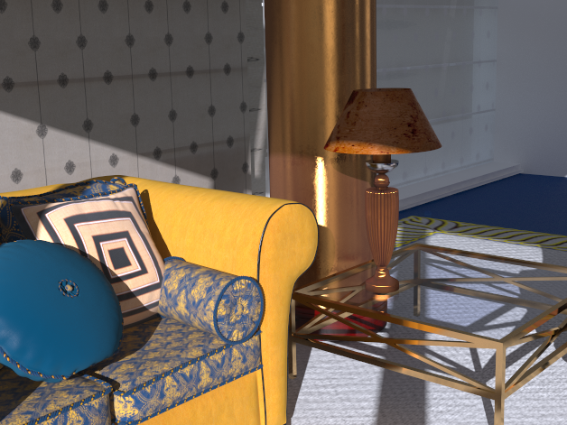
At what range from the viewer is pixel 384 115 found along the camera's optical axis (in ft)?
9.60

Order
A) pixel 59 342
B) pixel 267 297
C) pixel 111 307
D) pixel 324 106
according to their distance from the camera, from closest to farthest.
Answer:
pixel 59 342
pixel 111 307
pixel 267 297
pixel 324 106

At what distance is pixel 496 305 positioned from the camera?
1102cm

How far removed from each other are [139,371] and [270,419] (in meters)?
0.57

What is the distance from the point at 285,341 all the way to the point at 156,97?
264 centimetres

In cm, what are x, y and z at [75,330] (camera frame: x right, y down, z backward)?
(-56, 32, -213)

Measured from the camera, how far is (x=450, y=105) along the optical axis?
24.4 ft

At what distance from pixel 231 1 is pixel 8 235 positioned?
3.19m

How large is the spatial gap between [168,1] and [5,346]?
3.34 m

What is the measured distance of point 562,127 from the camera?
7.73 meters

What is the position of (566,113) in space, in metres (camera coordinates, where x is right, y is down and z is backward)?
(2.65, -0.93, -7.67)

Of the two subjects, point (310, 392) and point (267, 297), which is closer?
point (267, 297)

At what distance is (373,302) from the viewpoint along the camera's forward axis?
441 inches

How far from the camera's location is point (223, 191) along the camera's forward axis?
2876mm

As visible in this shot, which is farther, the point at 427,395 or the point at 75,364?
the point at 427,395

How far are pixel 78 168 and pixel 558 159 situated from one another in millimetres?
4998

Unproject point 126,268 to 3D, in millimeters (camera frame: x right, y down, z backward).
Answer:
(-500, 179, -2535)

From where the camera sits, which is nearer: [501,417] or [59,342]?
[59,342]

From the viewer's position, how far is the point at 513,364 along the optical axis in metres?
3.37

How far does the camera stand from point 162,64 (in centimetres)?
496

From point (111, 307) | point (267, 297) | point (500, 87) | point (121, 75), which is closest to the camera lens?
point (111, 307)

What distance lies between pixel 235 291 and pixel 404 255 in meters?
9.69

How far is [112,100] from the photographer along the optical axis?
4694 millimetres
